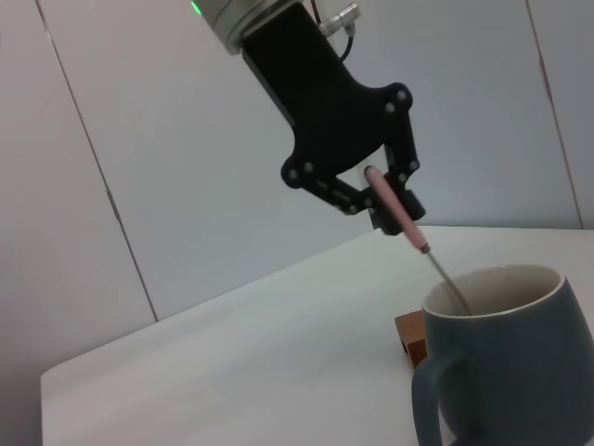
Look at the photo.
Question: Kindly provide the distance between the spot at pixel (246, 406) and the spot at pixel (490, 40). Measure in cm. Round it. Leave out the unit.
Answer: 51

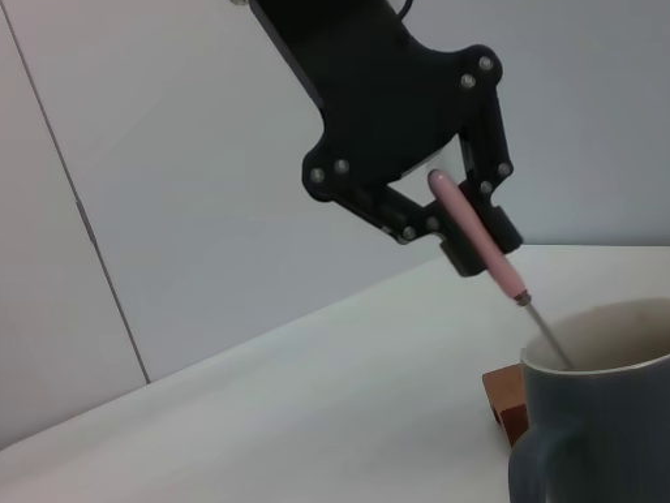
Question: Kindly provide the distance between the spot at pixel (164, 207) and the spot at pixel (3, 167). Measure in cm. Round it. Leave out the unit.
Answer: 17

